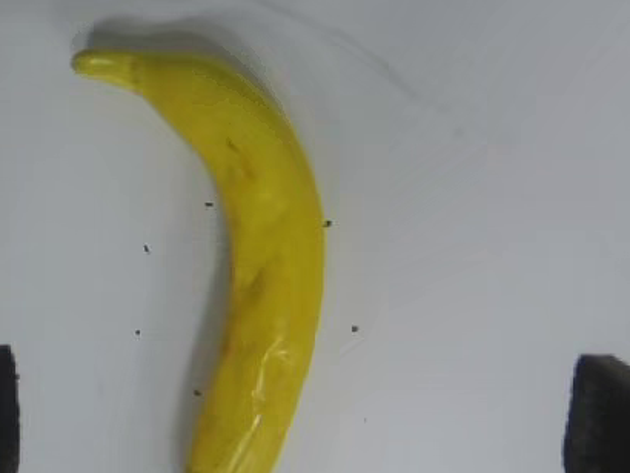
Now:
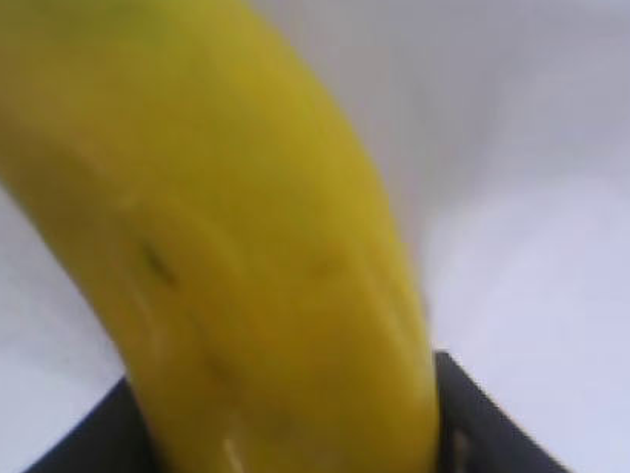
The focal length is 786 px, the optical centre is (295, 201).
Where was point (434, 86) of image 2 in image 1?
[353, 138]
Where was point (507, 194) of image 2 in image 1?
[381, 186]
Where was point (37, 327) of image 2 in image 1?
[186, 219]
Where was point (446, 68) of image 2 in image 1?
[358, 132]
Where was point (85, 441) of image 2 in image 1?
on the gripper
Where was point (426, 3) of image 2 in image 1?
[351, 107]
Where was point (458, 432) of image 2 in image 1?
on the gripper
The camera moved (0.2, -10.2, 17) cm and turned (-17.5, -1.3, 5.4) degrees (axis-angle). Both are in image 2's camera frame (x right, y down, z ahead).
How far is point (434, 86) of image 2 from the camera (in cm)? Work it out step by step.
Match in image 1: (353, 138)
Lens distortion: small
Corrected for the turn = (353, 138) rotated by (17.5, 1.3, -5.4) degrees = (358, -125)
Parallax in y = -125 − 86 = -211 px
Pixels from centre = -125 − 201 = -326 px
Depth = (focal length × move down − pixels from centre × move ahead) / parallax = (786 × (-10.2) − (-326) × 17) / (-211) = (-8017.2 − (-5542)) / (-211) = -2475.2 / (-211) = 11.7 cm
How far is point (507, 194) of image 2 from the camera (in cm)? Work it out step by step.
Match in image 1: (381, 186)
Lens distortion: small
Corrected for the turn = (381, 186) rotated by (17.5, 1.3, -5.4) degrees = (391, -73)
Parallax in y = -73 − 194 = -267 px
Pixels from centre = -73 − 201 = -274 px
Depth = (focal length × move down − pixels from centre × move ahead) / parallax = (786 × (-10.2) − (-274) × 17) / (-267) = (-8017.2 − (-4658)) / (-267) = -3359.2 / (-267) = 12.6 cm
